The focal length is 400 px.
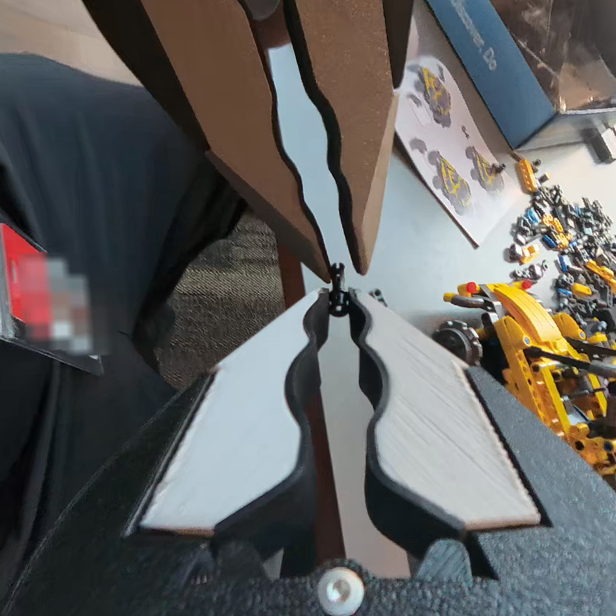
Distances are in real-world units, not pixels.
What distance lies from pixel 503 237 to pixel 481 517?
36.1 cm

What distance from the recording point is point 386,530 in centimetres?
7.2

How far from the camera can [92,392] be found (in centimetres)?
27.9

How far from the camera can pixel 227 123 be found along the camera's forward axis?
0.431ft

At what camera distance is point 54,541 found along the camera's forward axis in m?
0.062

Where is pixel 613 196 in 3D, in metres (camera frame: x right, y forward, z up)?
(0.418, 0.522, 0.149)

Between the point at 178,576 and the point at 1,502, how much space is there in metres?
0.231

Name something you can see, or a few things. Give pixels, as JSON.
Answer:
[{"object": "clear holder", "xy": [35, 280]}]

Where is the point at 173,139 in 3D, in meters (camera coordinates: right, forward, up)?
(-0.121, 0.399, 0.154)

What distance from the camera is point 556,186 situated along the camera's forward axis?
44.3cm

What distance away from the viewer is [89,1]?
0.385ft

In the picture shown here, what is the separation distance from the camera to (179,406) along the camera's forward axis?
0.289ft

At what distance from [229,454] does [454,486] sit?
41 mm

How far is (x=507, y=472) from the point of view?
6.7 centimetres
